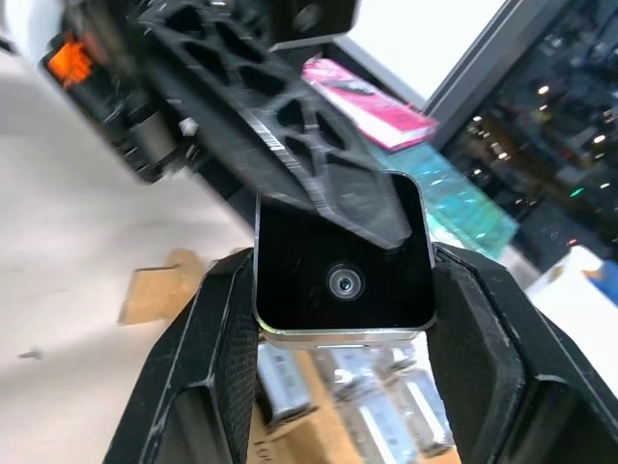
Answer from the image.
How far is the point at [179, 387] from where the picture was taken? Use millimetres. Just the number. 57
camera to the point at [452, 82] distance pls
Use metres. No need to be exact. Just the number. 0.72
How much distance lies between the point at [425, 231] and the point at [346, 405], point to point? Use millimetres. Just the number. 154
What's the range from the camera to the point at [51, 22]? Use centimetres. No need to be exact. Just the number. 10
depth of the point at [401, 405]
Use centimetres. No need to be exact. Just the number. 23
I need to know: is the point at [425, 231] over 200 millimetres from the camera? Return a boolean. False
